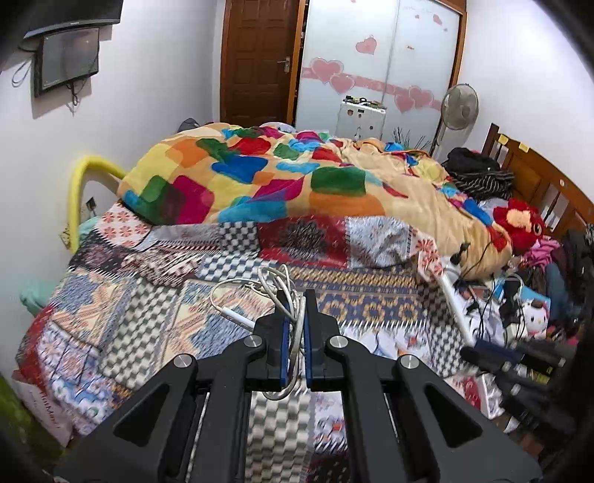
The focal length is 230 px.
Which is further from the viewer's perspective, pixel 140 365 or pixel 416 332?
pixel 416 332

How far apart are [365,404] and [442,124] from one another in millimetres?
2204

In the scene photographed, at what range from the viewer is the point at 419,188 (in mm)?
650

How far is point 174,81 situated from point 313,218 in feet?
6.214

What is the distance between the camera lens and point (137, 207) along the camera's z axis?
562mm

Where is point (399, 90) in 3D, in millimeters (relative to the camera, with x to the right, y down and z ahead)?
(938, -1369, 1616)

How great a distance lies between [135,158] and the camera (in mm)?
1204

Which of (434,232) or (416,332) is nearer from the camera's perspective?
(416,332)

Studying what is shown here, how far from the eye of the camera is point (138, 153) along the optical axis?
48.35 inches

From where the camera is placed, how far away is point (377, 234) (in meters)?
0.499

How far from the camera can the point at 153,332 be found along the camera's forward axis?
0.304m

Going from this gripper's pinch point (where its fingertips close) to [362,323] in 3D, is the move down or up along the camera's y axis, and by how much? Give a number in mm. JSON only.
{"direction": "down", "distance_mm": 107}

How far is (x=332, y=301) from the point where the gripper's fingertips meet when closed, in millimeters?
275

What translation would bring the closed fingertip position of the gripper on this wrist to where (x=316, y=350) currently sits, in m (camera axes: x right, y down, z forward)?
(0.007, 0.006, -0.053)

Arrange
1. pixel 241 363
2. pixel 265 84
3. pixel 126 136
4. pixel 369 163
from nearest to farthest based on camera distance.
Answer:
pixel 241 363 → pixel 369 163 → pixel 126 136 → pixel 265 84

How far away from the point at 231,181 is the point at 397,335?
554mm

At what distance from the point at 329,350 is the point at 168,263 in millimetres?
450

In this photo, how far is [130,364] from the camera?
250mm

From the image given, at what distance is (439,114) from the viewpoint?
1.699 metres

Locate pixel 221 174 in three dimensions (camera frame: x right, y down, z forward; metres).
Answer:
(-0.219, -0.187, 0.614)

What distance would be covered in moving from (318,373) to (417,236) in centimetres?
50.4

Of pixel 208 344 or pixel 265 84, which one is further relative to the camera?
pixel 265 84

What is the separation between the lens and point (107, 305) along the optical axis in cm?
30.0

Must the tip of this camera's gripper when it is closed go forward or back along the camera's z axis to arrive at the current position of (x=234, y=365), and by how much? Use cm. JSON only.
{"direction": "back", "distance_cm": 6.3}

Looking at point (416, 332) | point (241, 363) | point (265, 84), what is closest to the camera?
point (241, 363)

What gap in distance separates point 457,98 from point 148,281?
2.035m

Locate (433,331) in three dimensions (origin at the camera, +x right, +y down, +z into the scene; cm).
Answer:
(30.1, 20.4, 40.9)
